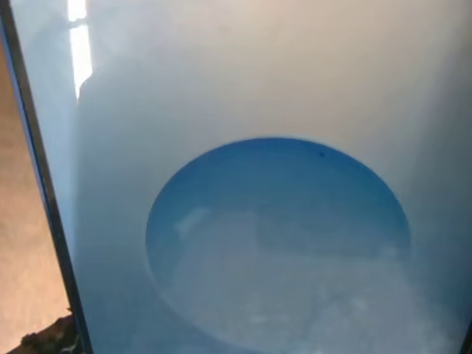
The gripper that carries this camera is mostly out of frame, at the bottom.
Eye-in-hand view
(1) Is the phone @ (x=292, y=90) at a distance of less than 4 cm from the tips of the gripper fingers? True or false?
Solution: false
